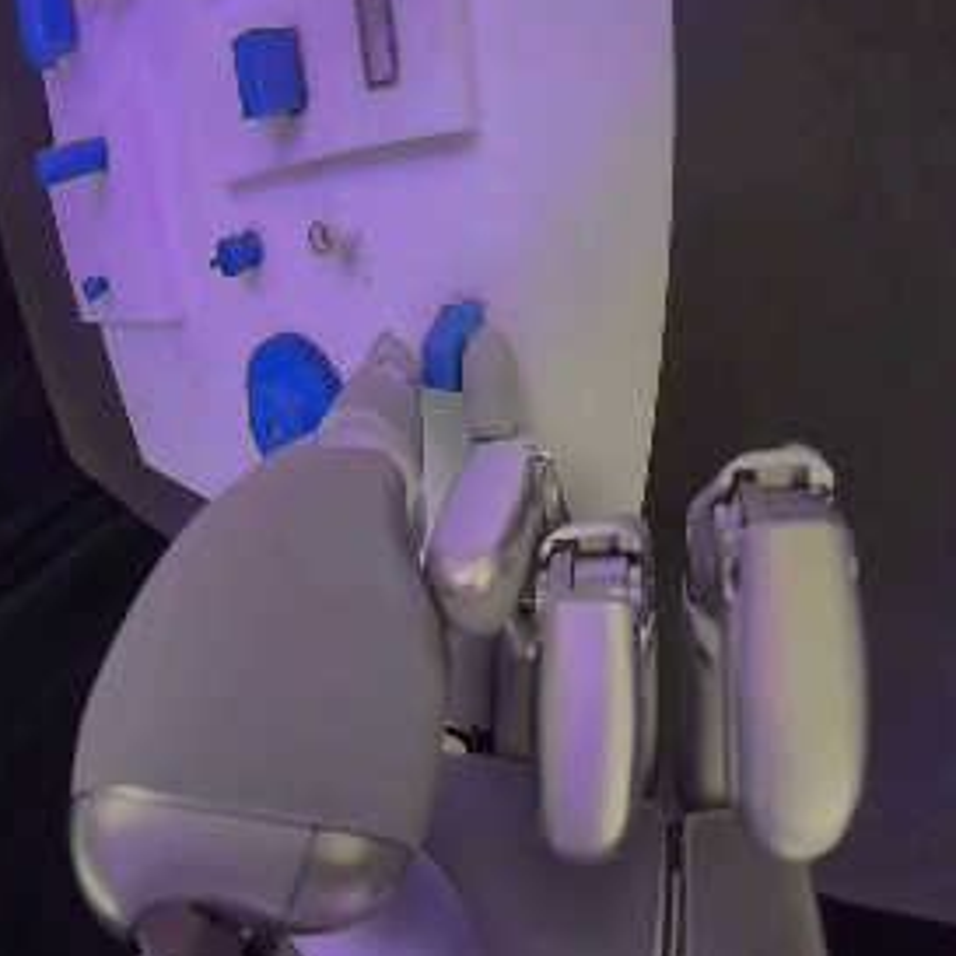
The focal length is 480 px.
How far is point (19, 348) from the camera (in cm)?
94.0
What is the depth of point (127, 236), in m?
0.227
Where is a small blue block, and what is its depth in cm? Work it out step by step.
Pixel: (267, 61)
Endpoints: (263, 28), (276, 115)
Span in pixels = sqrt((276 - 263)^2 + (115 - 28)^2) = 88 px
Physical span: about 2.4 cm
Depth = focal length * physical span / span in pixels = 480 * 2.4 / 88 = 13.1 cm
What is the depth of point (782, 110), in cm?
7.7
